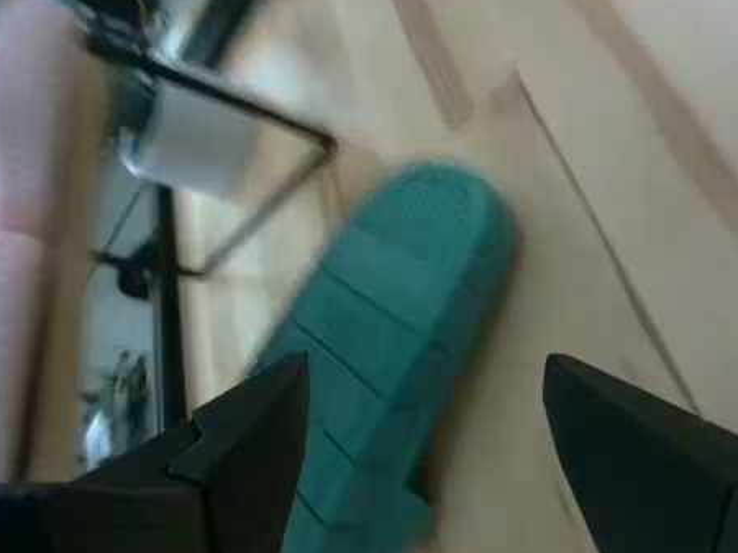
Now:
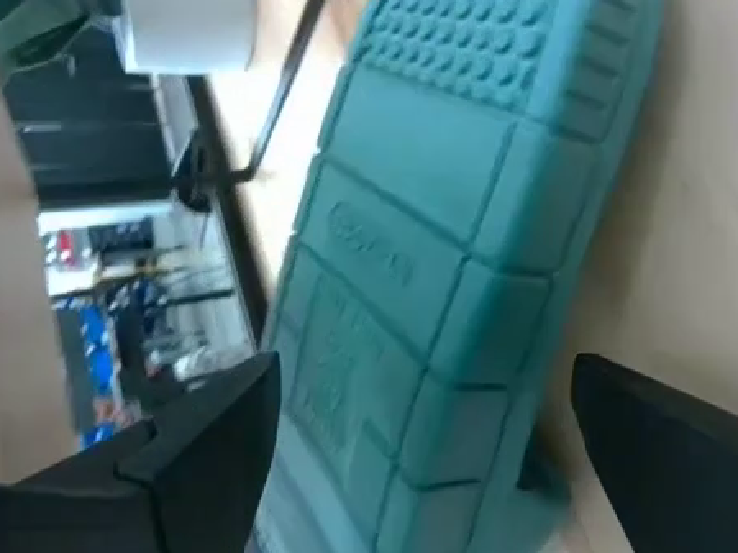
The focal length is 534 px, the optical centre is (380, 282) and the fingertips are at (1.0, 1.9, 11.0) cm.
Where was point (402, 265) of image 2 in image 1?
[367, 336]
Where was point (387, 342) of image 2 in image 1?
[352, 380]
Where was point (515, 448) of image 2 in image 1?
[410, 454]
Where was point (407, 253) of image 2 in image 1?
[372, 330]
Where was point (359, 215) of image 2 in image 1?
[343, 307]
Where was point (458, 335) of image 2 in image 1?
[399, 375]
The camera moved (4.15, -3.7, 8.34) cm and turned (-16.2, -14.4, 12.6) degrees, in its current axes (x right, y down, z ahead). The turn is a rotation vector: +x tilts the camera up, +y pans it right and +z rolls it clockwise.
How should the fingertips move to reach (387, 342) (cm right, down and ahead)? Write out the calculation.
In image 1: (352, 380)
Lens distortion: small
Corrected for the turn = (352, 380) rotated by (16.2, 14.4, -12.6) degrees = (493, 217)
Disparity in y = 217 - 342 = -125 px
Pixels from centre = 217 - 282 = -65 px
Depth = (focal length × move down - pixels from centre × move ahead) / disparity = (534 × (-3.7) - (-65) × 8.34) / (-125) = (-1975.8 - (-542.1)) / (-125) = -1433.7 / (-125) = 11.5 cm
Right of the camera = (x - centre x) × depth / focal length = (387 - 380) × 11.5 / 534 = 0.2 cm
Down from the camera = (y - centre y) × depth / focal length = (342 - 282) × 11.5 / 534 = 1.3 cm
From the fingertips = (right, down, depth) - fingertips = (0.2, 1.3, 11.5) - (1.0, 1.9, 11.0) = (-0.8, -0.6, 0.5) cm
If I closed now, would that point be between the fingertips? maybe
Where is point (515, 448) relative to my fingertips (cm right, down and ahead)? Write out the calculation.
In image 1: (410, 454)
Lens distortion: small
Corrected for the turn = (410, 454) rotated by (16.2, 14.4, -12.6) degrees = (566, 277)
Disparity in y = 277 - 448 = -171 px
Pixels from centre = 277 - 282 = -5 px
Depth = (focal length × move down - pixels from centre × move ahead) / disparity = (534 × (-3.7) - (-5) × 8.34) / (-171) = (-1975.8 - (-41.7)) / (-171) = -1934.1 / (-171) = 11.3 cm
Right of the camera = (x - centre x) × depth / focal length = (515 - 380) × 11.3 / 534 = 2.9 cm
Down from the camera = (y - centre y) × depth / focal length = (448 - 282) × 11.3 / 534 = 3.5 cm
From the fingertips = (right, down, depth) - fingertips = (2.9, 3.5, 11.3) - (1.0, 1.9, 11.0) = (1.9, 1.6, 0.3) cm
If I closed now, would that point be between the fingertips? maybe
